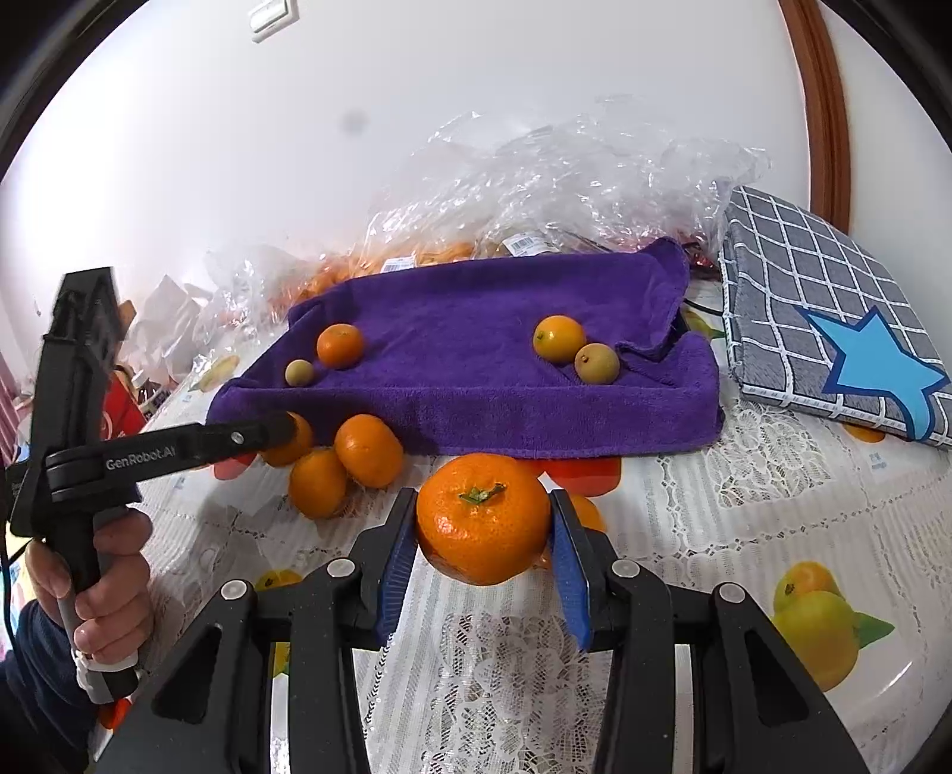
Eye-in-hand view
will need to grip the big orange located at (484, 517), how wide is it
About 1.5 inches
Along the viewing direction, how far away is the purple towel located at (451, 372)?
About 10.1 inches
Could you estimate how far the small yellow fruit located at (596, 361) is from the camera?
About 8.0 inches
